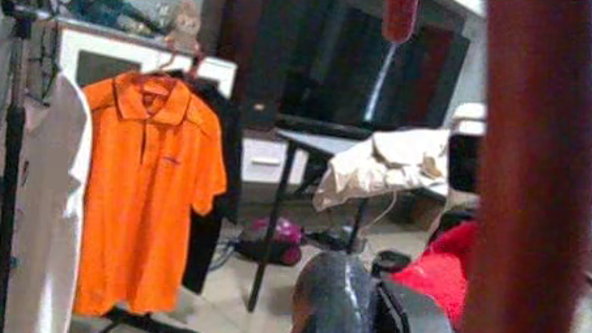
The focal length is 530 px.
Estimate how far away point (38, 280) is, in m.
0.979
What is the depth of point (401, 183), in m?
1.449
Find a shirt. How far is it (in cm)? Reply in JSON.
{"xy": [55, 149], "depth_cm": 93.9}
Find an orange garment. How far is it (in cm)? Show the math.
Position in the image: (157, 169)
Edges: (147, 311), (157, 76)
Size in the image = sqrt((157 - 147)^2 + (311 - 76)^2) = 235 px
Physical size ≈ 62.3 cm
Depth = focal length * physical size / size in the image = 530 * 62.3 / 235 = 140.5 cm
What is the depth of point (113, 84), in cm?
129.0
